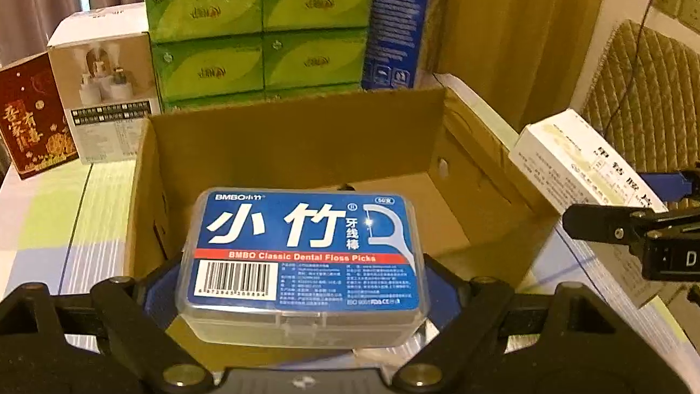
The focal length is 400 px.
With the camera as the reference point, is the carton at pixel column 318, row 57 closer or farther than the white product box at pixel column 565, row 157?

farther

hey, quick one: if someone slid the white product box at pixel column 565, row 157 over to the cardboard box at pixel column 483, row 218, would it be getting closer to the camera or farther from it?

farther

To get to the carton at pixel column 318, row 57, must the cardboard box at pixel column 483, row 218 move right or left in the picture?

left

